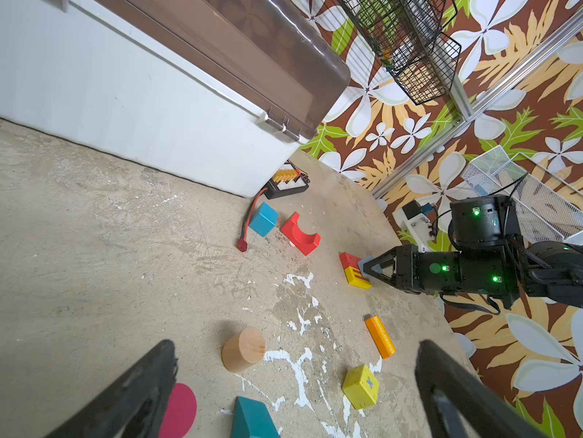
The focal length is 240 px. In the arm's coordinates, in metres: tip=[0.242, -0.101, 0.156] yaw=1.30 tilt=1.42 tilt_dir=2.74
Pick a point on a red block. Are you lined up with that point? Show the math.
Red block: pixel (347, 260)
Going straight down, the gripper lands: below the image
Gap right in the image ≈ 0.241 m
Gap up in the image ≈ 0.279 m
Image right, in the arm's axes = (cos(yaw), sin(yaw)) = (cos(1.30), sin(1.30)) = (0.267, 0.964)
Image up, in the arm's axes = (-sin(yaw), cos(yaw)) = (-0.964, 0.267)
Move = gap right · image right + gap up · image up = 0.241 · (0.267, 0.964) + 0.279 · (-0.964, 0.267) = (-0.205, 0.307) m
Goal = tip + move = (0.242, -0.101) + (-0.205, 0.307) = (0.037, 0.206) m
Distance to move = √((-0.205)² + 0.307²) = 0.369 m
Lined up (within 0.02 m)? 0.369 ≥ 0.02, so no
